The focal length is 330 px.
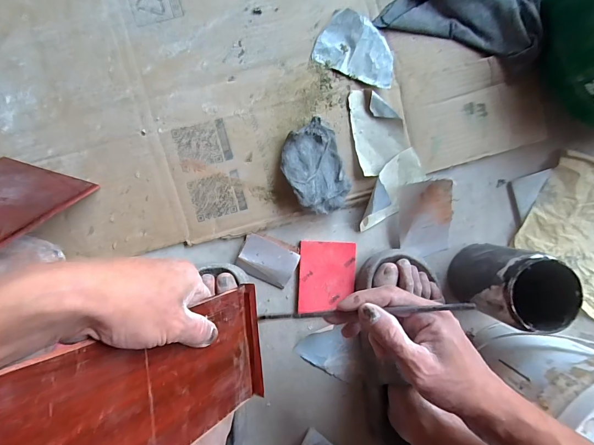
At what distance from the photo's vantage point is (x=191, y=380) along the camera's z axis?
0.272m

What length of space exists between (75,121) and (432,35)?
18.01 inches

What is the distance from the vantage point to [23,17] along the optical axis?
14.43 inches

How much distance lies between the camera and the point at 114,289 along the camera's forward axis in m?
0.194

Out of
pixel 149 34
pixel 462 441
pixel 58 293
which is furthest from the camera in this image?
pixel 149 34

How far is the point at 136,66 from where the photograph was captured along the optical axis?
1.262ft

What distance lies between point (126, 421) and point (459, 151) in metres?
0.466

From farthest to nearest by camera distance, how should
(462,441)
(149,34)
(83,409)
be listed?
(149,34) → (462,441) → (83,409)

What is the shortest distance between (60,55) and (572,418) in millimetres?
642

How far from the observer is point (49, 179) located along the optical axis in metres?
0.370

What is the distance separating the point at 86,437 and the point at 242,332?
148mm

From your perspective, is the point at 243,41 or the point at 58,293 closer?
the point at 58,293

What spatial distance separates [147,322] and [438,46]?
0.464 m

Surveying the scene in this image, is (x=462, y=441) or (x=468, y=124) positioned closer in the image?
(x=462, y=441)

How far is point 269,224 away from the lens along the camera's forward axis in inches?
16.55

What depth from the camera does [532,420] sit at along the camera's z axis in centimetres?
25.1

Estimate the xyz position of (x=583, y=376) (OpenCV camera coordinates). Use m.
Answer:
(0.276, 0.148, 0.313)

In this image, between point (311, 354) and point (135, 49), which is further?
point (311, 354)

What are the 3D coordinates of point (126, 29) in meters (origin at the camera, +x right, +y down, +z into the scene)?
(-0.199, -0.225, 0.380)

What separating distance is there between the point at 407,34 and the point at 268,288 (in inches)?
14.96

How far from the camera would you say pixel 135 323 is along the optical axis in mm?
203

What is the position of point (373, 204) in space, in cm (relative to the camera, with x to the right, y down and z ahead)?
(9.6, -2.2, 41.0)

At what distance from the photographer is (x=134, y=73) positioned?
0.385 meters
